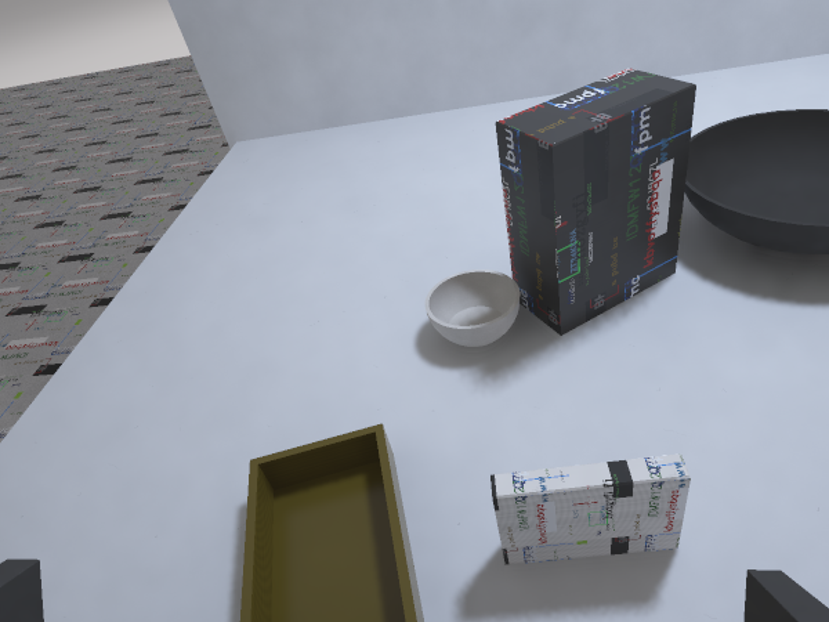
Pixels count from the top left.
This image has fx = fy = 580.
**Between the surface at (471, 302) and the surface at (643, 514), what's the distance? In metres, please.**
0.202

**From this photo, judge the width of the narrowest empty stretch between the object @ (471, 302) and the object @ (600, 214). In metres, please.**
0.005

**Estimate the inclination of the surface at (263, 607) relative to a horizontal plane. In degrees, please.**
90

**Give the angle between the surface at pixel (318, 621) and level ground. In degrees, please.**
0

